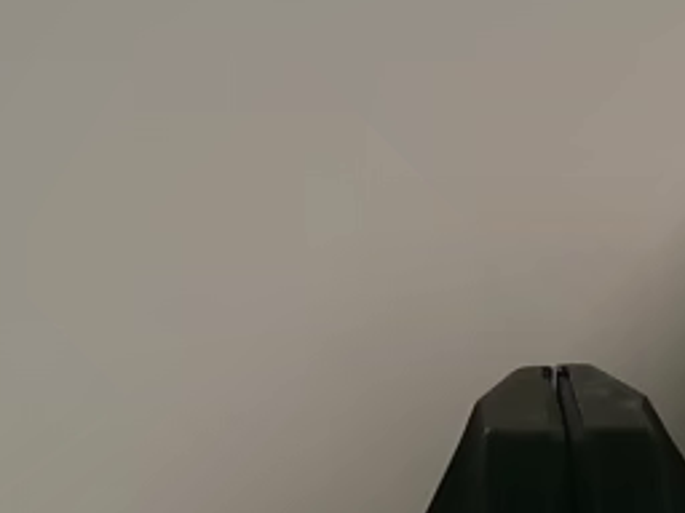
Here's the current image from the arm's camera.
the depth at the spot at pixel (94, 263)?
22.0 cm

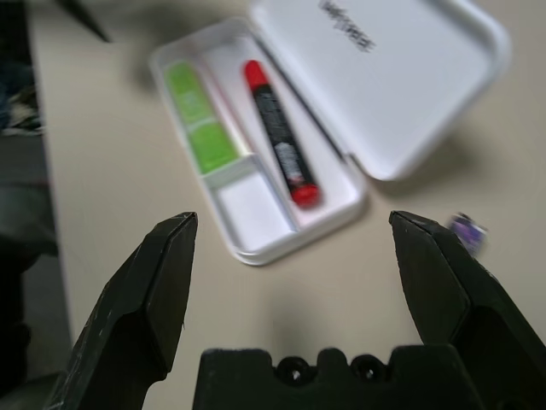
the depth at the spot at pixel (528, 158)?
19.5 cm

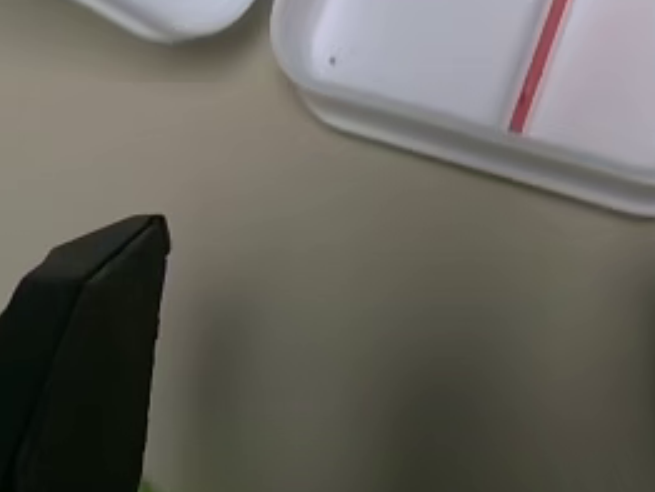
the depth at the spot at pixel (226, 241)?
17.8 cm

